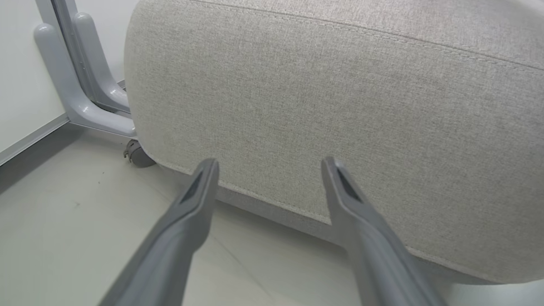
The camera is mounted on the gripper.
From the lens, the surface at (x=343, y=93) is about 9.3 in away.
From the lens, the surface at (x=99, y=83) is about 22.5 in away.
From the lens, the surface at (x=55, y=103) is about 19.8 in away.
